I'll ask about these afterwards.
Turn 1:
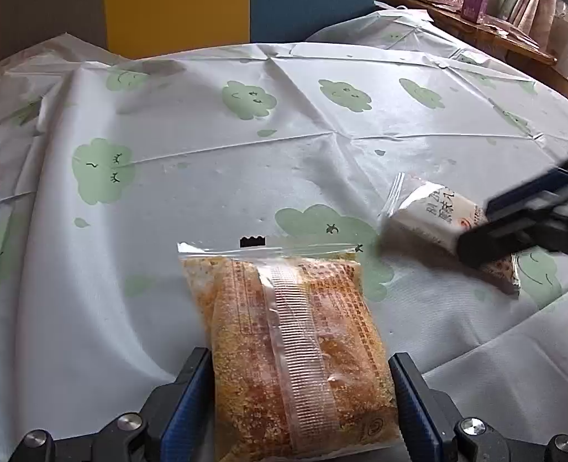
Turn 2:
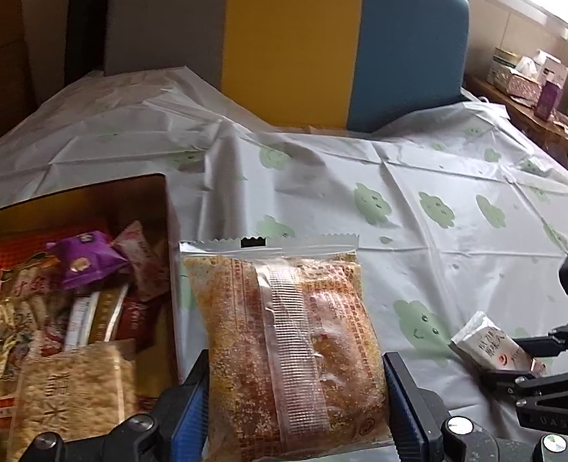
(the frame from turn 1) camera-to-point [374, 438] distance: 88 millimeters
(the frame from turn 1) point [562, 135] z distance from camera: 336 millimeters
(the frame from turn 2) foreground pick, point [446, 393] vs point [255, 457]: Point [255, 457]
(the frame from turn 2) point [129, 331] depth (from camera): 207 millimeters
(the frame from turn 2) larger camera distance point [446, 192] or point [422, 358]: Point [446, 192]
